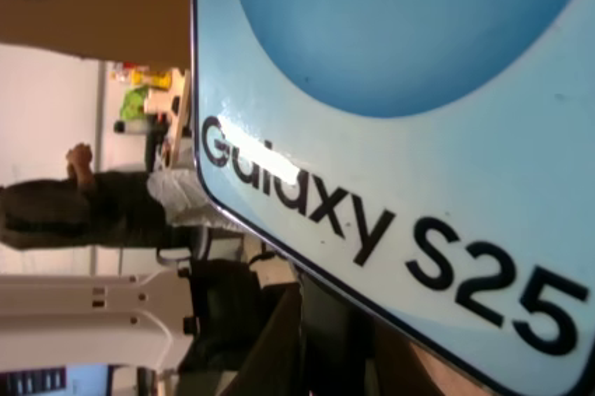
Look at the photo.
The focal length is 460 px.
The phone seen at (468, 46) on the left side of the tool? no
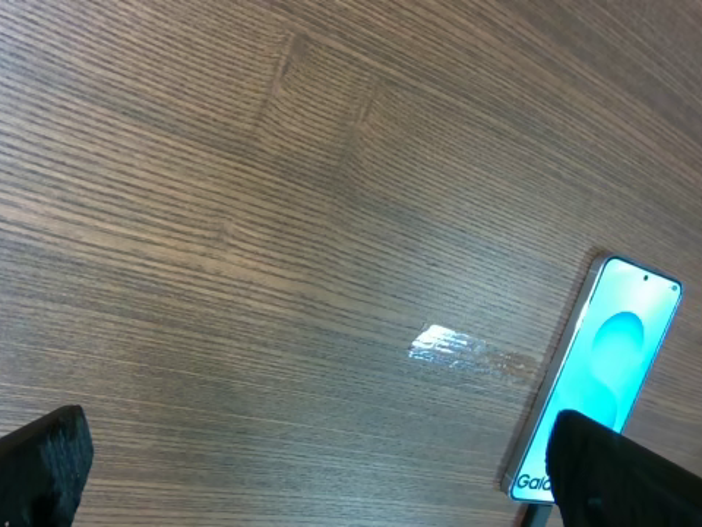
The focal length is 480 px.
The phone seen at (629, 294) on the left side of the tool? no
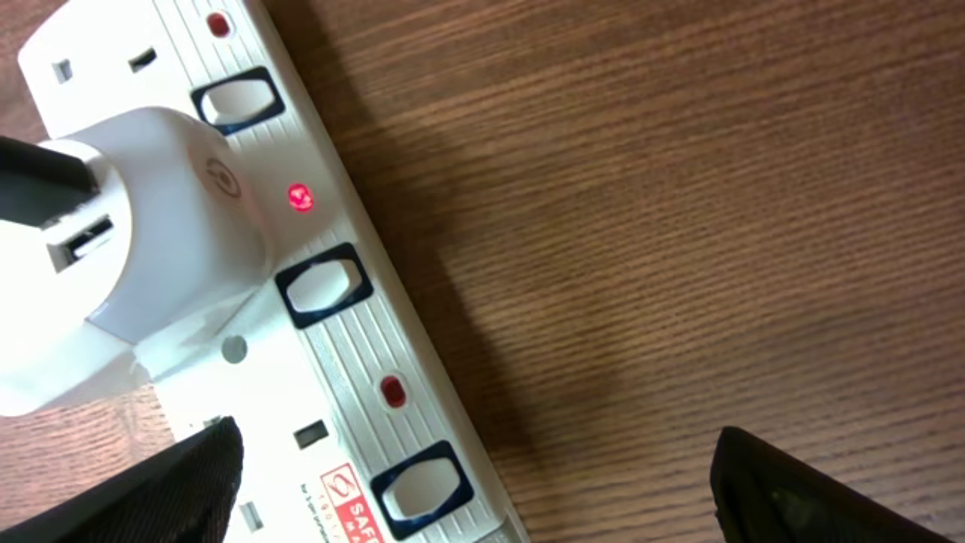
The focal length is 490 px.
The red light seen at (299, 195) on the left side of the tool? yes
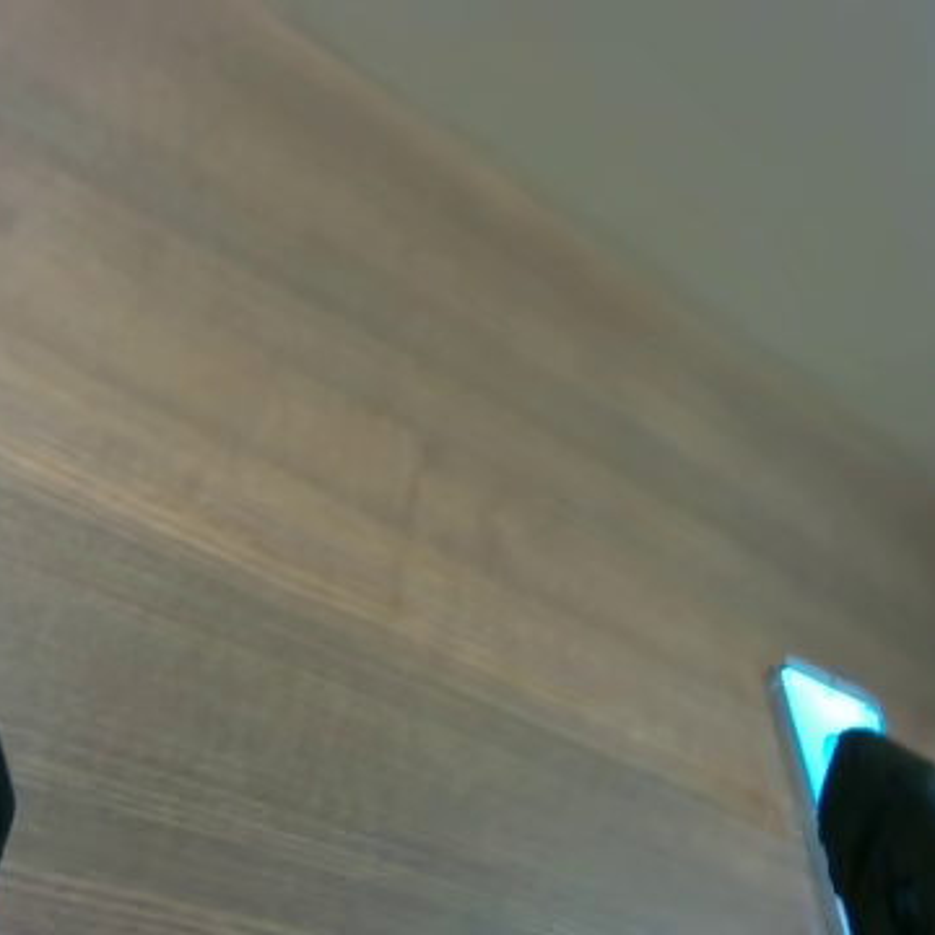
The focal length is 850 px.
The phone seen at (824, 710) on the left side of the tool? no
